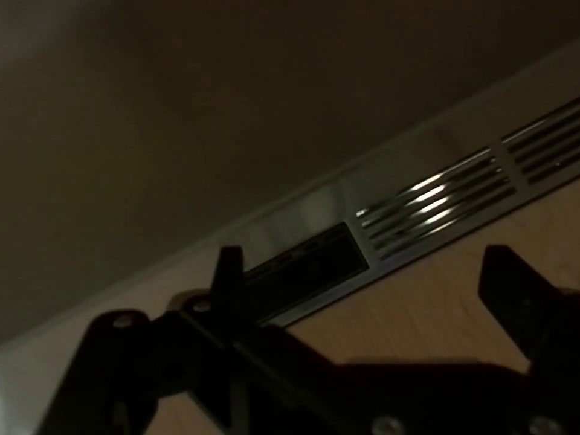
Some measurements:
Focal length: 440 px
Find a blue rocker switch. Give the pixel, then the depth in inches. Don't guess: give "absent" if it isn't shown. absent
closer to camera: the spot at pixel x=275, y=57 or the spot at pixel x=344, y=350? the spot at pixel x=275, y=57
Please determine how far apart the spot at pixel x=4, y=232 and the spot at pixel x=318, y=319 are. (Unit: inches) about 6.5 inches
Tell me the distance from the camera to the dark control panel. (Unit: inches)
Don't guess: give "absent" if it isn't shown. about 10.0 inches
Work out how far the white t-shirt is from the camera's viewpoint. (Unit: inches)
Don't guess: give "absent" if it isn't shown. absent
